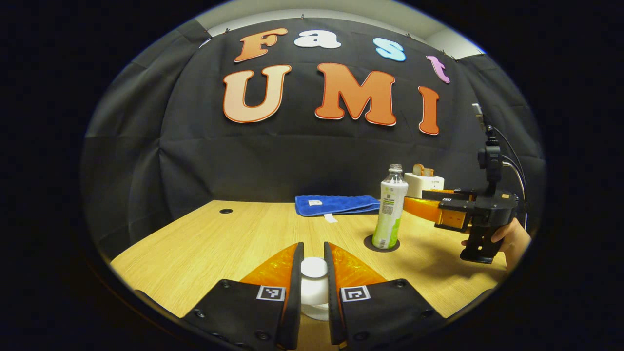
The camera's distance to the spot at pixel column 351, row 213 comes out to 0.57 meters.
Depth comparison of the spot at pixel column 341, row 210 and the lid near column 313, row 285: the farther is the spot at pixel column 341, row 210.
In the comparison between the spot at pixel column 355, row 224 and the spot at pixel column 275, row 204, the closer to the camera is the spot at pixel column 355, row 224.
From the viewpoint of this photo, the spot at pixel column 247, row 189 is 0.66 meters away.
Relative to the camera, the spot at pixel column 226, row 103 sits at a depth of 0.54 meters.
